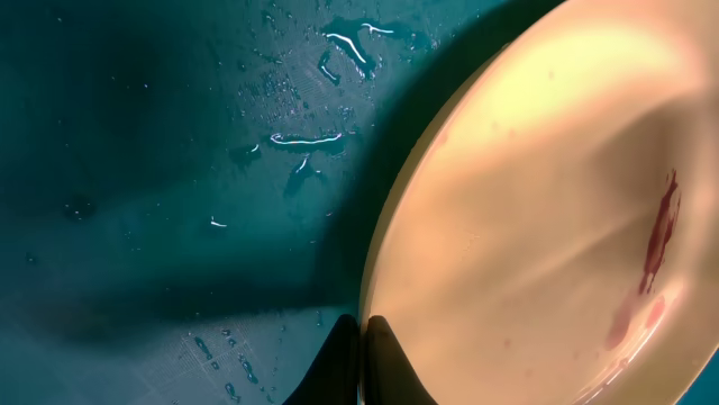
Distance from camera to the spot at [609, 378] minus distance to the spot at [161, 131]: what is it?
0.088 meters

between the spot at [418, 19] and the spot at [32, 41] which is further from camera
the spot at [418, 19]

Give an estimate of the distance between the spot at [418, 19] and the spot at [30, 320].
0.113 meters

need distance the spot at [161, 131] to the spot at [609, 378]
0.204 meters

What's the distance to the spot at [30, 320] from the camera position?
0.079 meters

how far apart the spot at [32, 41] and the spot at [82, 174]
0.025 meters

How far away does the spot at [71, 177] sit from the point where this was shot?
0.074 meters

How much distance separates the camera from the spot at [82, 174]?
0.075 meters

